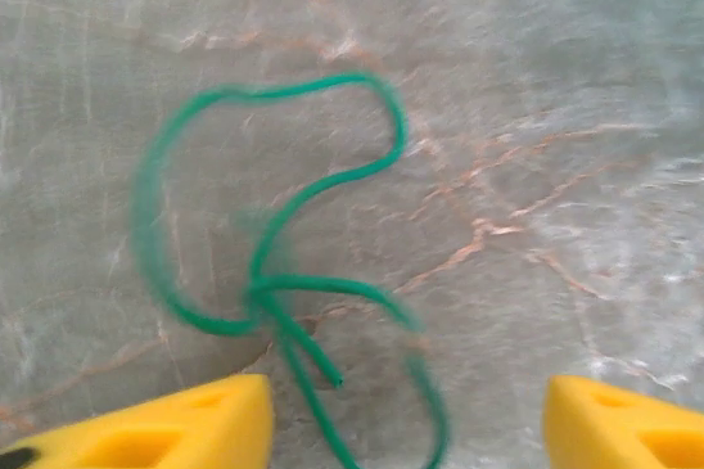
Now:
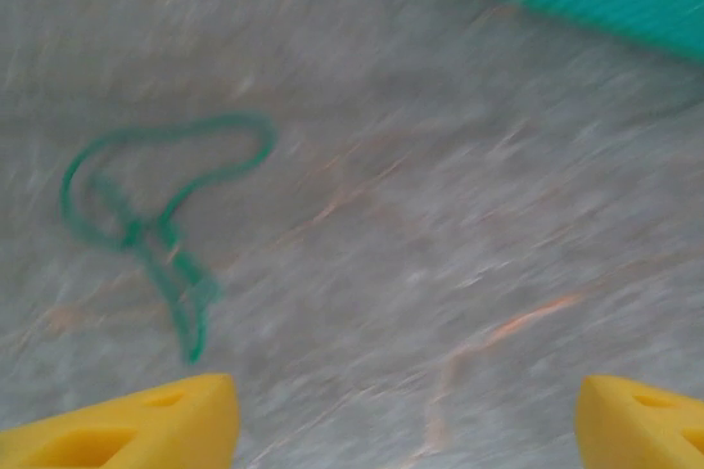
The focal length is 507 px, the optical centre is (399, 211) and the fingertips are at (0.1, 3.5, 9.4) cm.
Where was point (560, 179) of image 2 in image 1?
out of view
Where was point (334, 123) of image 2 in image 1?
[479, 113]
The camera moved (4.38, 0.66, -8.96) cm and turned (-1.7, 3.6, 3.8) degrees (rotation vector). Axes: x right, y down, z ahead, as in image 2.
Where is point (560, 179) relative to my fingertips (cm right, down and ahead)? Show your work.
Same point in image 1: out of view, so can't triangulate
Depth by eye: about 27.7 cm
Right of the camera = (x - centre x) * depth / focal length = (560 - 399) * 27.7 / 507 = 8.8 cm
Down from the camera = (y - centre y) * depth / focal length = (179 - 211) * 27.7 / 507 = -1.7 cm
From the fingertips = (right, down, depth) - fingertips = (8.8, -1.7, 27.7) - (0.1, 3.5, 9.4) = (8.7, -5.2, 18.3) cm
Is that point where the fingertips would close? no
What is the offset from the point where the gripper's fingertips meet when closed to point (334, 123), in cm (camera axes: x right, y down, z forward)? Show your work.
Same point in image 1: (479, 113)
Lens distortion: small
Without the rotation = (479, 113) rotated by (1.7, -3.6, -3.8) degrees = (440, 94)
Parallax in x = 440 - 334 = 106 px
Pixels from centre = 440 - 399 = 41 px
Depth = (focal length * move right - pixels from centre * move ahead) / parallax = (507 * 4.38 - 41 * (-8.96)) / 106 = (2220.66 - (-367.36)) / 106 = 2588.02 / 106 = 24.4 cm
Right of the camera = (x - centre x) * depth / focal length = (334 - 399) * 24.4 / 507 = -3.1 cm
Down from the camera = (y - centre y) * depth / focal length = (123 - 211) * 24.4 / 507 = -4.2 cm
From the fingertips = (right, down, depth) - fingertips = (-3.1, -4.2, 24.4) - (0.1, 3.5, 9.4) = (-3.2, -7.7, 15.0) cm
Is that point where the fingertips would close? no
